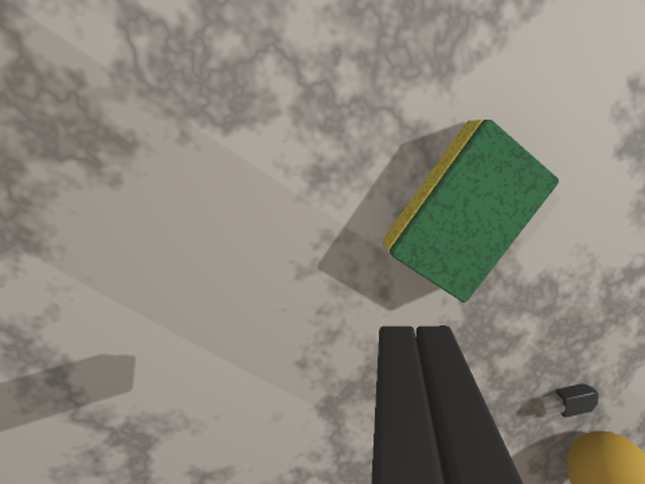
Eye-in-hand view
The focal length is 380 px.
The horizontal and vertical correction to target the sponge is 3.3cm right and 4.9cm up.
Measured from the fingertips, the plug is 19.5cm away.
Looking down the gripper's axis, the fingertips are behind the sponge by 6.8cm.
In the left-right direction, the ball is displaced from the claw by 14.1cm right.
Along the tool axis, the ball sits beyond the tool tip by 10.7cm.
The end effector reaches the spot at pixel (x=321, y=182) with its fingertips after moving 4.6cm left, 6.3cm up and 7.6cm forward.
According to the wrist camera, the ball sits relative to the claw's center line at 12.4cm down.
